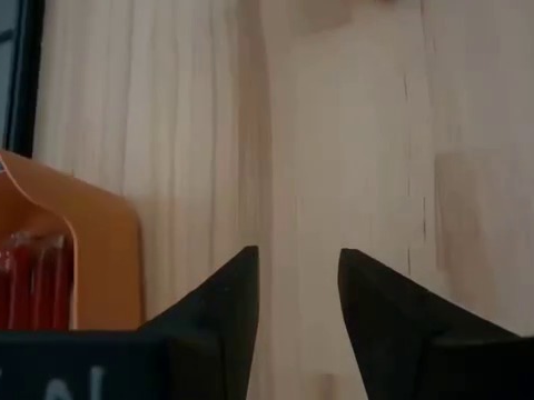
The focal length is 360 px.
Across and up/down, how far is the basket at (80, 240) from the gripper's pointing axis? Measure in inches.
5.3 in to the left; 1.8 in down.
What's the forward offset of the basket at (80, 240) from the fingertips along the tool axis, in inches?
Roughly 4.5 in.
